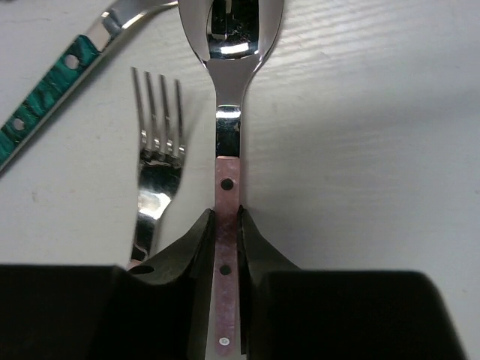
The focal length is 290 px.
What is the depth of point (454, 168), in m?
0.13
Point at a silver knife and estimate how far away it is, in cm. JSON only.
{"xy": [88, 48], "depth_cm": 13.2}
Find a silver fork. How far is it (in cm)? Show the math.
Location: (162, 157)
Edge pixels: (139, 168), (182, 168)
Size in pixels = 182 - 139 = 43 px
Real size: about 2.3 cm
Depth = focal length * real size / size in pixels = 290 * 2.3 / 43 = 15.5 cm
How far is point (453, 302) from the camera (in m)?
0.14
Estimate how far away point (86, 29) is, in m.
0.14
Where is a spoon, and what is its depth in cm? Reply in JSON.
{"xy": [230, 34], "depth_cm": 12.6}
